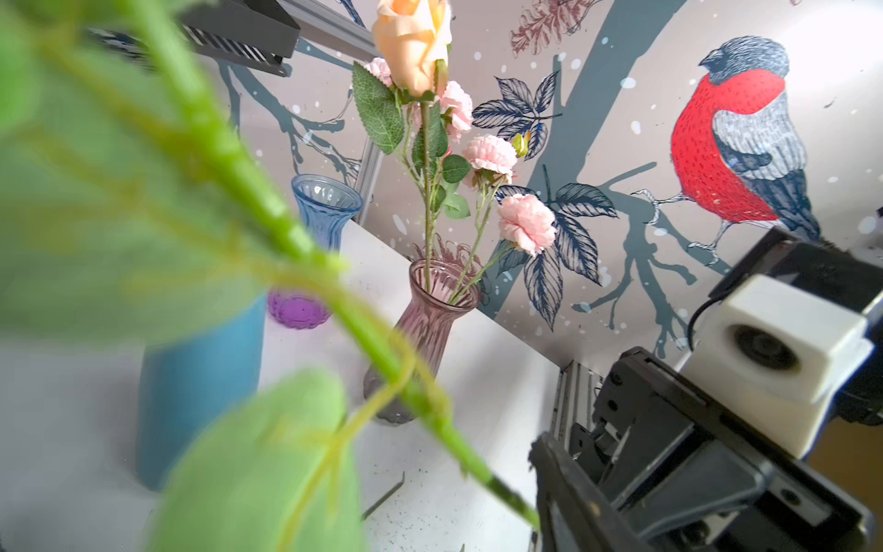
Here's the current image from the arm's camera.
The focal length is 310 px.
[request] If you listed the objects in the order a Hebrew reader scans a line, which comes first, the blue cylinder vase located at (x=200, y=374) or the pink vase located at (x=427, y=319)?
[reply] the pink vase
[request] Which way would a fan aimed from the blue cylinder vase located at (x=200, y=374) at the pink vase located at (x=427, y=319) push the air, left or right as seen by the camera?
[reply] right
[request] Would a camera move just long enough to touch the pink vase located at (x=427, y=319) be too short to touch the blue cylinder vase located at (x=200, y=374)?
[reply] no
